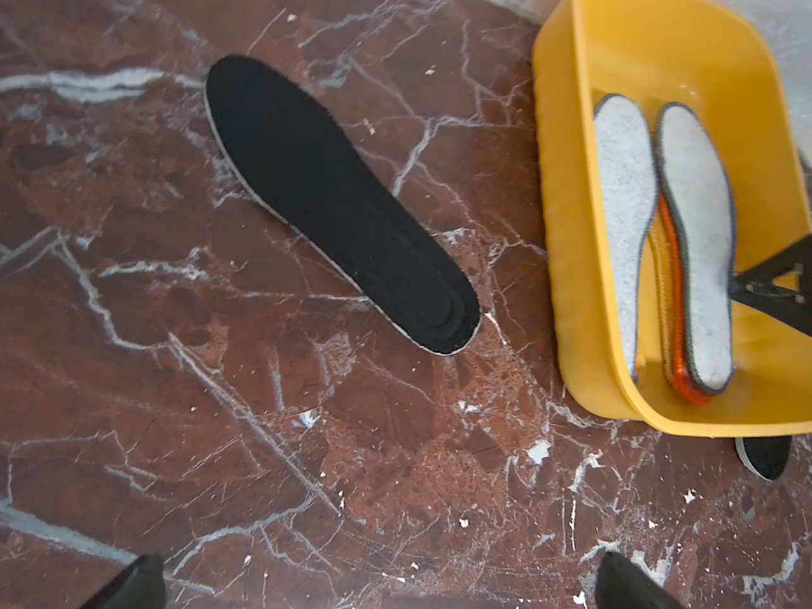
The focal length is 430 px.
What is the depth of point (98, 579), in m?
0.212
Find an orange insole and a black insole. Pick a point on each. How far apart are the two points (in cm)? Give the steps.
Orange insole: pixel (672, 299), depth ≈ 37.4 cm
Black insole: pixel (335, 205), depth ≈ 28.6 cm
Offset in the image plane ≈ 28.9 cm
Depth offset = 37.4 - 28.6 = 8.8 cm
Straight-line distance = √(offset in the image plane² + depth offset²) = √(28.9² + 8.8²) = 30.2 cm
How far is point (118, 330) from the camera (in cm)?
23.5
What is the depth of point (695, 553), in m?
0.352
